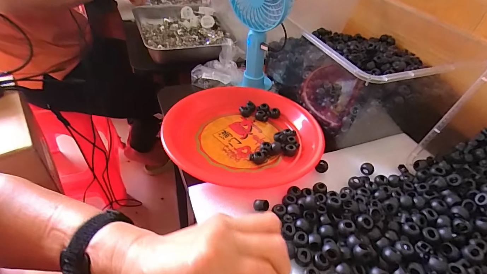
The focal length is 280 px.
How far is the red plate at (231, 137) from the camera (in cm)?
41.4
